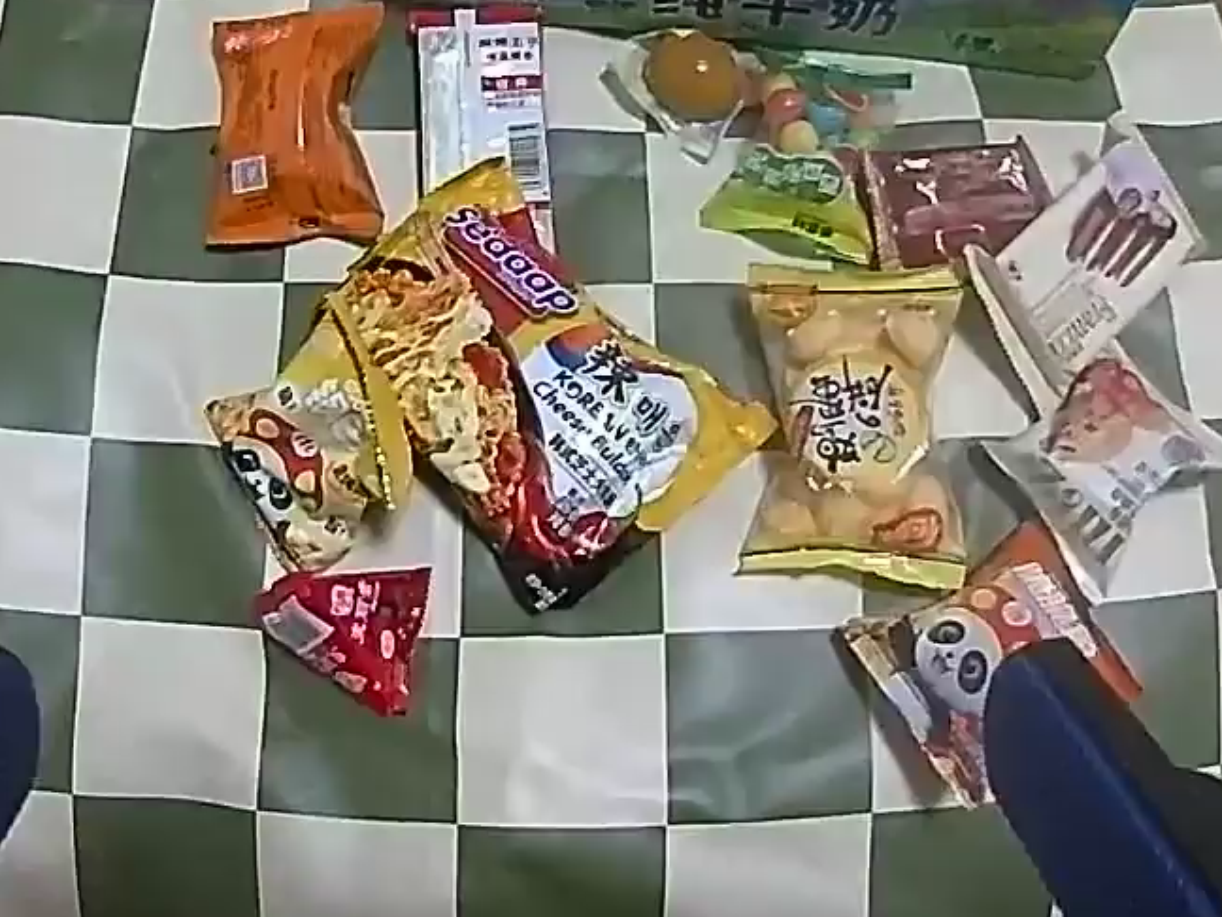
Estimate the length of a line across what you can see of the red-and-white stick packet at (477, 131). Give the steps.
Actual size ≈ 5.7 cm
Edge pixels: (421, 135), (545, 127)
Size in the image = sqrt((545 - 421)^2 + (135 - 127)^2) = 124 px
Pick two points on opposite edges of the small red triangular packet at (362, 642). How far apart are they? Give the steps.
Actual size ≈ 5.6 cm
Edge pixels: (276, 642), (419, 642)
Size in the image = 419 - 276 = 143 px
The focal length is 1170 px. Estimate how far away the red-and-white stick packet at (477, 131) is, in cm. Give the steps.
Depth = focal length * actual size / size in the image = 1170 * 5.7 / 124 = 53.8 cm
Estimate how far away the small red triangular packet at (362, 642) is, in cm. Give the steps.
Depth = focal length * actual size / size in the image = 1170 * 5.6 / 143 = 45.8 cm
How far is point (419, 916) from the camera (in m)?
0.401
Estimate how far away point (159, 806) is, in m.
0.410
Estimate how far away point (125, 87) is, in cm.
53.5
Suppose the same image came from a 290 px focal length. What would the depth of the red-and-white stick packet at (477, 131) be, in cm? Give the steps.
Depth = focal length * actual size / size in the image = 290 * 5.7 / 124 = 13.3 cm
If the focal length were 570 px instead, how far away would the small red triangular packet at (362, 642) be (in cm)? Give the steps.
Depth = focal length * actual size / size in the image = 570 * 5.6 / 143 = 22.3 cm
